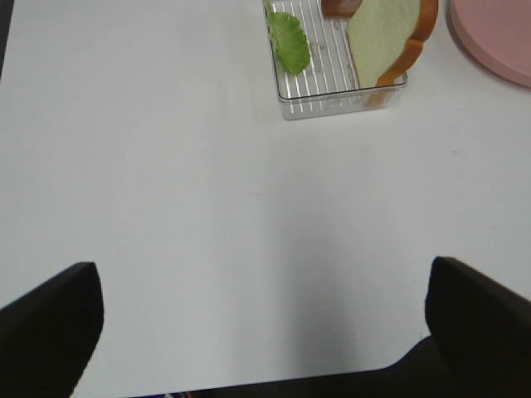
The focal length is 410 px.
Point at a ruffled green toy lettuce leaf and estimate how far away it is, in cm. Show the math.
Location: (288, 36)
Edges: (271, 39), (304, 31)
Span in pixels = √((304 − 271)² + (39 − 31)²) = 34 px
True span ≈ 3.9 cm
Depth = focal length × true span / span in pixels = 410 × 3.9 / 34 = 47.0 cm
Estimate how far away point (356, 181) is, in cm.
42.2
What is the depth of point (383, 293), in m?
0.385
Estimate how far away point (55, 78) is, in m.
0.474
